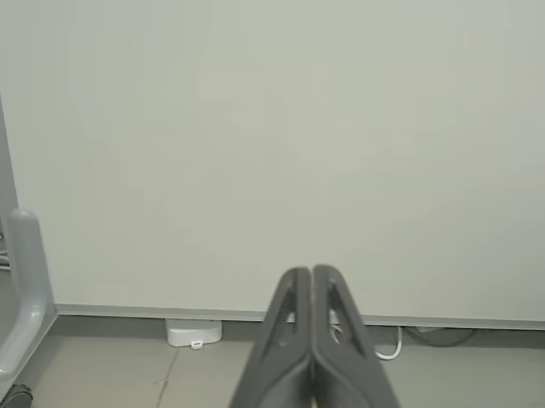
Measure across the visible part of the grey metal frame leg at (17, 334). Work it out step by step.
Actual size ≈ 23.9 cm
Edge pixels: (5, 395), (40, 230)
Apparent size = √((40 − 5)² + (395 − 230)²) = 169 px
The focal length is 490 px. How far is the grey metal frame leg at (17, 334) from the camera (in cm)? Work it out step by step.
Depth = focal length × actual size ÷ apparent size = 490 × 23.9 ÷ 169 = 69.3 cm
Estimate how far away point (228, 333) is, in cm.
88.8
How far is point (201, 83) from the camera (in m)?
0.637
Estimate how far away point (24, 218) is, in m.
0.699
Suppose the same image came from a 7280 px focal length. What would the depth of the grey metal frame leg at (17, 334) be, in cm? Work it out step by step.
Depth = focal length × actual size ÷ apparent size = 7280 × 23.9 ÷ 169 = 1029.5 cm
